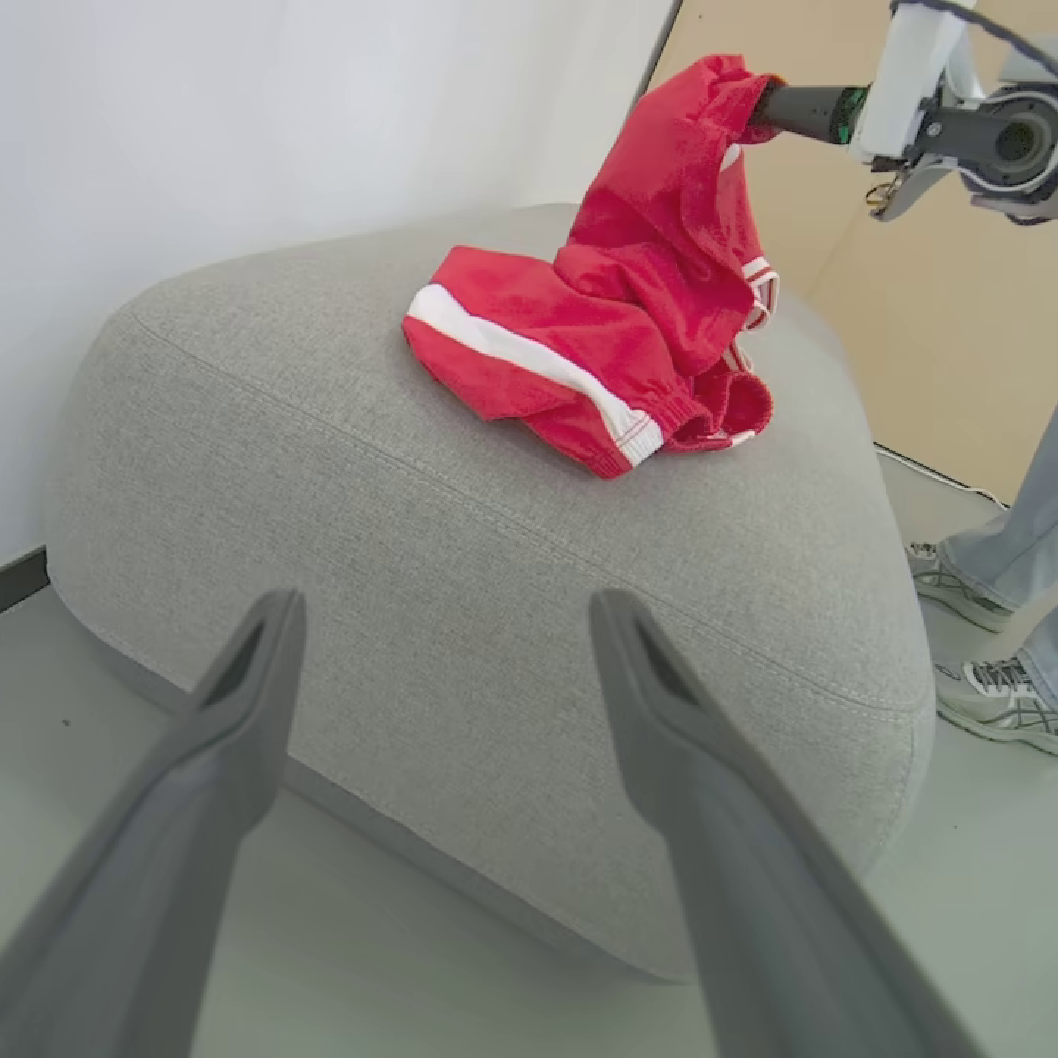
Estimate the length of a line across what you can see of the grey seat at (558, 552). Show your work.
Actual size ~ 49.2 cm
Endpoints: (138, 297), (922, 773)
Size in pixels = sqrt((922 - 138)**2 + (773 - 297)**2) = 917 px
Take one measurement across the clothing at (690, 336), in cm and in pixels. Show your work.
Actual size ~ 16.8 cm
Endpoints: (584, 203), (763, 427)
Size in pixels = sqrt((763 - 584)**2 + (427 - 203)**2) = 287 px
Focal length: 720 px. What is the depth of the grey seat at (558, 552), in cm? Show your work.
Distance from the camera = focal length * actual size / size in pixels = 720 * 49.2 / 917 = 38.6 cm
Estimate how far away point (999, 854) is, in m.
0.761
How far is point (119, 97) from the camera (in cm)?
44.4
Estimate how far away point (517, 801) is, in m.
0.380
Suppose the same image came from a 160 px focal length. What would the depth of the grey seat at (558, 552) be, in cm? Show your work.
Distance from the camera = focal length * actual size / size in pixels = 160 * 49.2 / 917 = 8.6 cm
